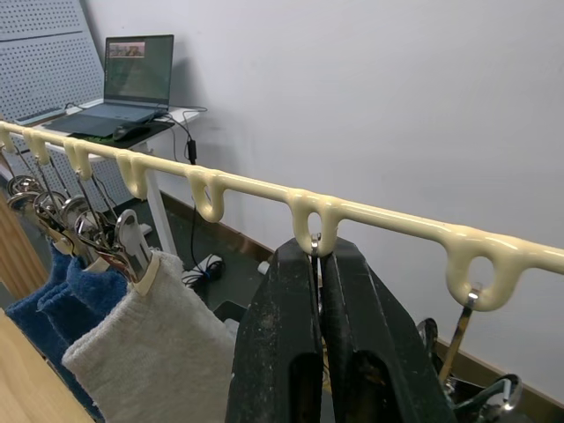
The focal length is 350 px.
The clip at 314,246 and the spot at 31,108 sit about 60.8 in from each other.
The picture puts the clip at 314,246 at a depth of 3.3 in.
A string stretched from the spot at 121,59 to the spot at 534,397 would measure 57.9 in.
